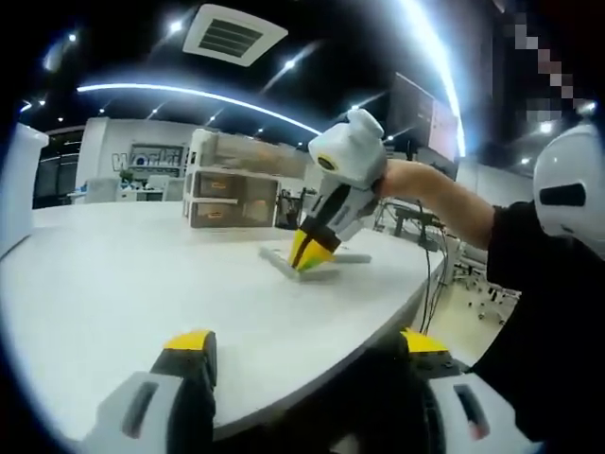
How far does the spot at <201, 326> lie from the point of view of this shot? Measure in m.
0.134
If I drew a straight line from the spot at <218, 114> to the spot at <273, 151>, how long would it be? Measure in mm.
4687
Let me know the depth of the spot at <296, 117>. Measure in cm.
370.6
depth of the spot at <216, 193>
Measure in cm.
41.6
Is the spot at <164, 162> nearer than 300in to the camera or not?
Yes.
